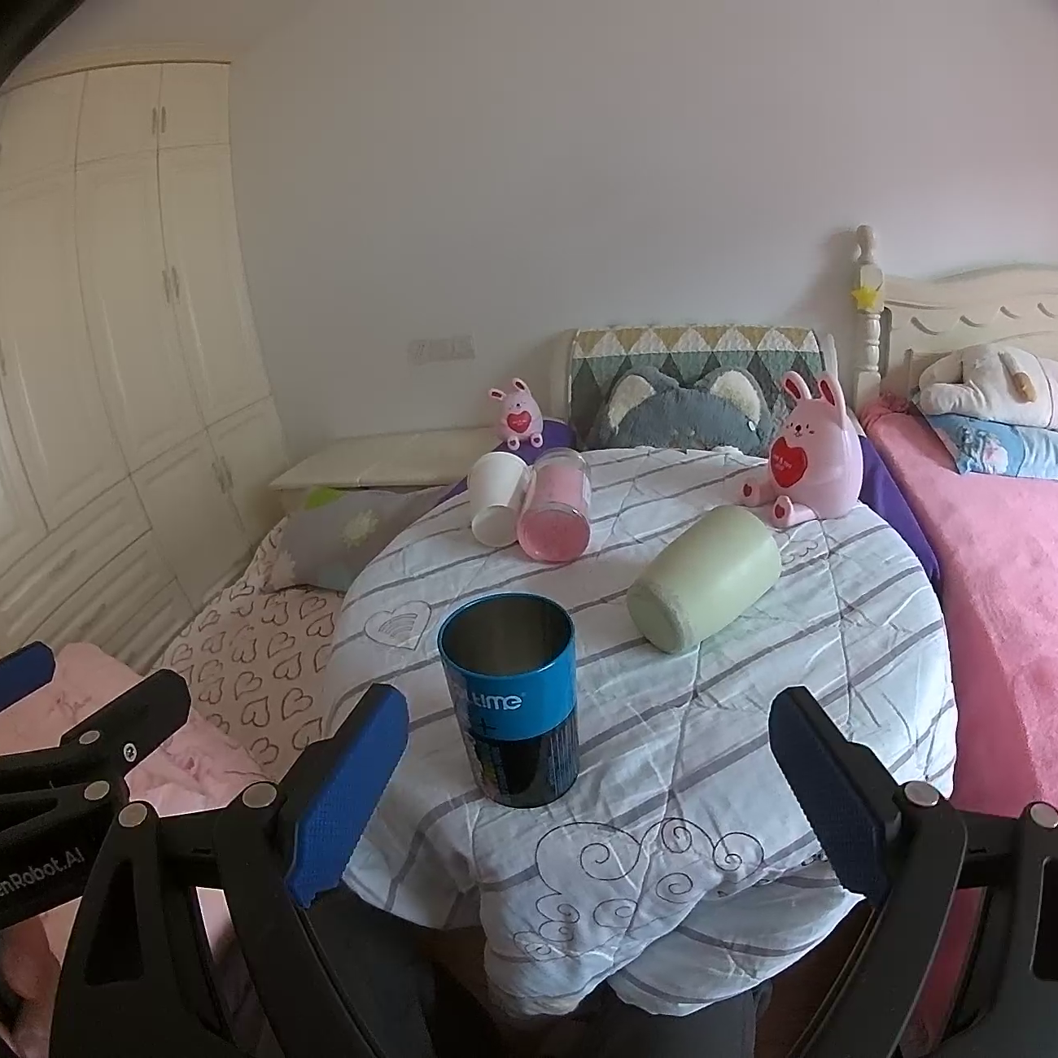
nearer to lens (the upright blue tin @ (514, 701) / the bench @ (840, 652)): The upright blue tin
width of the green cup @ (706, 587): 7.3cm
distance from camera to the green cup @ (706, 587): 33.4cm
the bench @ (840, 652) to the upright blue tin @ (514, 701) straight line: 24.2cm
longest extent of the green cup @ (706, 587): 12.3cm
